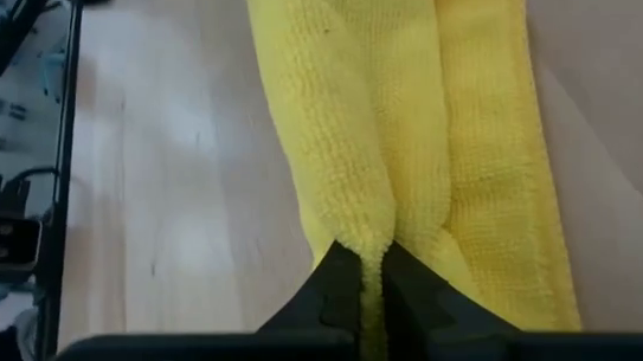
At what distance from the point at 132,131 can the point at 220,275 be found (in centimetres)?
15.5

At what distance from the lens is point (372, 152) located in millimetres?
94

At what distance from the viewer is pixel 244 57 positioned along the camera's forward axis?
208 mm

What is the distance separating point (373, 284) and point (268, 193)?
94mm

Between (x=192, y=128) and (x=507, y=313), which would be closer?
(x=507, y=313)

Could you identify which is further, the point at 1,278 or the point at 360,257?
the point at 1,278

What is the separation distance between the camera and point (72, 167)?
0.34 meters

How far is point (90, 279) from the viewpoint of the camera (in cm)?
26.4

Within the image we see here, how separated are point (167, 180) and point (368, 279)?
0.18 metres

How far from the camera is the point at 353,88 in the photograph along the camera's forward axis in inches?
3.90

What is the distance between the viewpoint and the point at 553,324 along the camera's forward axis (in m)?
0.09

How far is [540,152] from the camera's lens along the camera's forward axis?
9.7cm

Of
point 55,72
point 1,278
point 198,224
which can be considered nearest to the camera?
point 198,224

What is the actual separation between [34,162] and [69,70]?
11.6 cm

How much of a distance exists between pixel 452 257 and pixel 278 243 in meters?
0.08

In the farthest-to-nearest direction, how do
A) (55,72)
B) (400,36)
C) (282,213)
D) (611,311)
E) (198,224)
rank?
(55,72)
(198,224)
(282,213)
(400,36)
(611,311)

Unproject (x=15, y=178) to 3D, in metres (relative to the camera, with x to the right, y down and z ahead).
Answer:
(-0.259, -0.002, 0.332)

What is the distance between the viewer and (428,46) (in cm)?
11.1

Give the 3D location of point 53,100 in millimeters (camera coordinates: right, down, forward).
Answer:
(-287, -86, 421)

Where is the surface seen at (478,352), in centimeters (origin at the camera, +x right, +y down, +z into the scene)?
(1.6, 1.8, 3.8)

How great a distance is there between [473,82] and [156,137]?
206mm

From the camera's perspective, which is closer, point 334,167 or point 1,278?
point 334,167

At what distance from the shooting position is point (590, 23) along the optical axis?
102 millimetres
